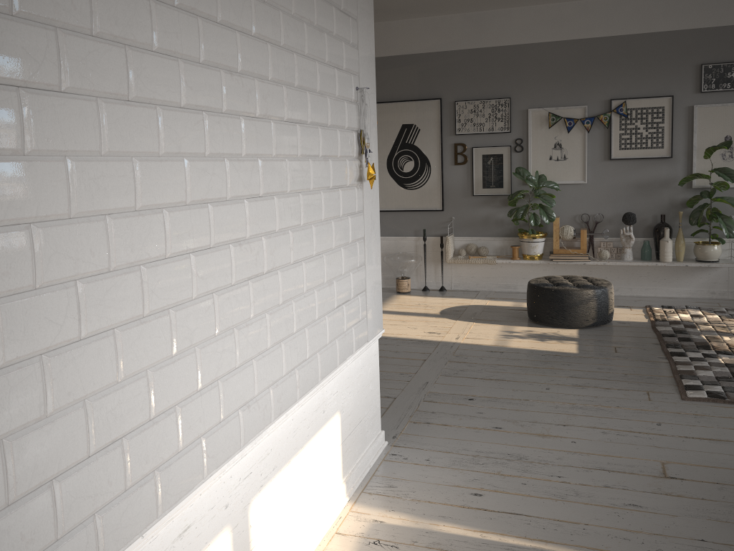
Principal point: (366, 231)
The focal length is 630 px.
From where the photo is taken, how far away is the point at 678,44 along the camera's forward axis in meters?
6.16

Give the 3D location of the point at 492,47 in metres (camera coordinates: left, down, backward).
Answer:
(-1.33, -1.95, -6.72)

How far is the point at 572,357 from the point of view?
14.9 feet

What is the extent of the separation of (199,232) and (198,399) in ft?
1.40

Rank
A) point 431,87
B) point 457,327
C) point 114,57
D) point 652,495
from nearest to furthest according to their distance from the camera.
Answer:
point 114,57 < point 652,495 < point 457,327 < point 431,87

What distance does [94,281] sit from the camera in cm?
128

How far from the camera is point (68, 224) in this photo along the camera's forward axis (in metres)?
1.21

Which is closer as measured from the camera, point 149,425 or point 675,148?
point 149,425

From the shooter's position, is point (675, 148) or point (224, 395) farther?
point (675, 148)

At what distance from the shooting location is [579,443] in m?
3.15

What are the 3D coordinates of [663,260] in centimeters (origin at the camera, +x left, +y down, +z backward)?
(-287, 28, -614)

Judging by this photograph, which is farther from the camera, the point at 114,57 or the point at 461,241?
the point at 461,241

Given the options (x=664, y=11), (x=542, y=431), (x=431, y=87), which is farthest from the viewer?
(x=431, y=87)

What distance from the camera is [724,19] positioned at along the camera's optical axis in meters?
6.01

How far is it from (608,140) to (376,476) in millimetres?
4764

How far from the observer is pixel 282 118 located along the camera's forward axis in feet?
6.83

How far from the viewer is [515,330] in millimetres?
5312

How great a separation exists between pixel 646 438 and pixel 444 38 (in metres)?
4.87

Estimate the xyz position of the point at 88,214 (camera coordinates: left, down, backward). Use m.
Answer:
(0.56, -0.03, -1.27)

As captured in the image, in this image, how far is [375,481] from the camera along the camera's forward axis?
283 centimetres

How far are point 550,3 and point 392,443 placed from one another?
501cm

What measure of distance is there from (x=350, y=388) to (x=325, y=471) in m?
0.38

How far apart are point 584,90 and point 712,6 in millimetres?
1351
